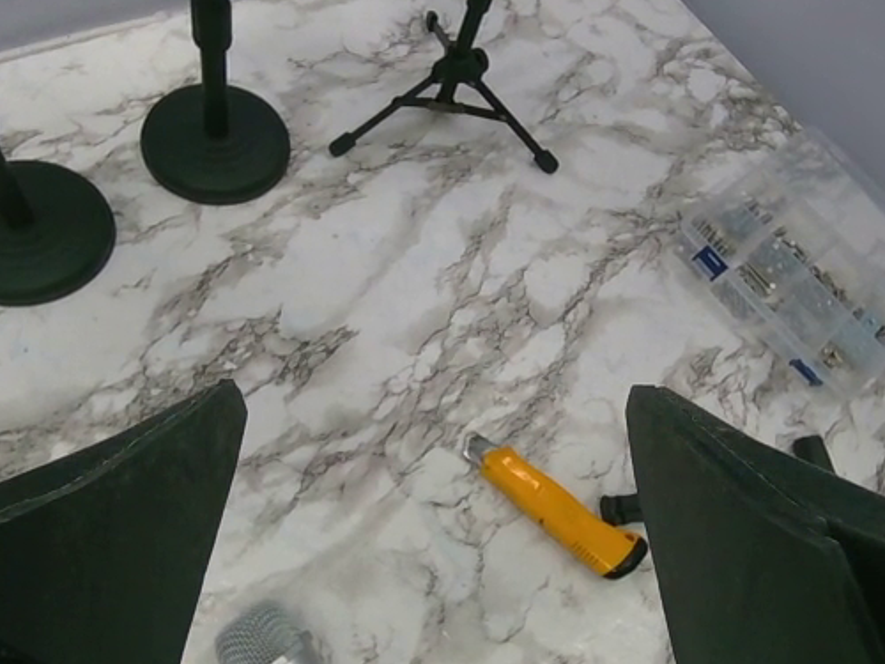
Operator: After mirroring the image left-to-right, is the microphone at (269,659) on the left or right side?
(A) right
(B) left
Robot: A
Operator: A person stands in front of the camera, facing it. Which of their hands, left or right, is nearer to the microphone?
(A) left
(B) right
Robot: B
